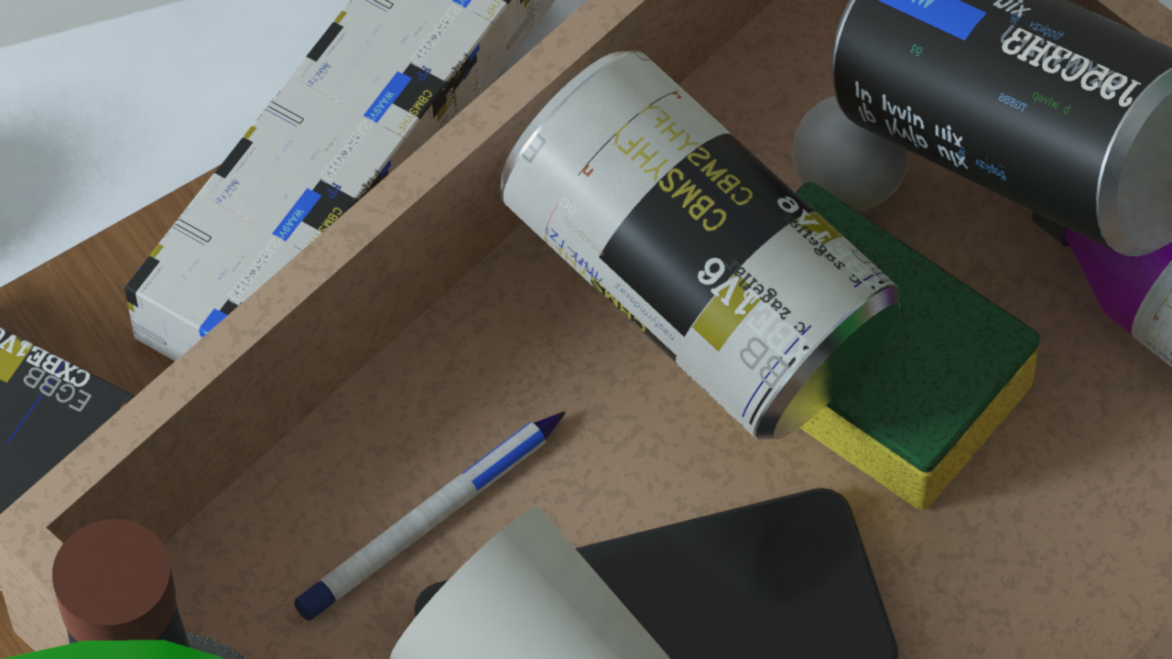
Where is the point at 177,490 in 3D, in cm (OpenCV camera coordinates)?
(-13.2, 5.2, 146.8)

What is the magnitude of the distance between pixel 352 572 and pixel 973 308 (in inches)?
8.69

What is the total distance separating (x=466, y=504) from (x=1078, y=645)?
0.20 meters

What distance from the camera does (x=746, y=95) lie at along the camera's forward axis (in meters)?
1.57

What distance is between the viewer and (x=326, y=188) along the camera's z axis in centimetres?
151.4

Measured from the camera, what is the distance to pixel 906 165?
152.8cm

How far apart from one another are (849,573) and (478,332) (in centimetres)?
15.4

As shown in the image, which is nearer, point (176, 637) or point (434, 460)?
point (176, 637)

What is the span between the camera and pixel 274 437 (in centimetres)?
150.0

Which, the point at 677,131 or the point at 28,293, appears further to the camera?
the point at 28,293

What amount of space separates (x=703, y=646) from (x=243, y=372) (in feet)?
0.56

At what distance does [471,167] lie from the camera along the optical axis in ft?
4.86

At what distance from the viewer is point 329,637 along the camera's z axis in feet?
4.82

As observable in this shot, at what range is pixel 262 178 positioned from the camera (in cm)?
151.6

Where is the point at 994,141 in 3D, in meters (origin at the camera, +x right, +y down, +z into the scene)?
(0.130, -0.060, 1.442)

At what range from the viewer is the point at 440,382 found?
1.51 metres

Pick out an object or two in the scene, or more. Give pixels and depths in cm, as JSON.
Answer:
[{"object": "can", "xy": [699, 243], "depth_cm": 142.1}]

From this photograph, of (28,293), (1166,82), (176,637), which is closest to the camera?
(176,637)
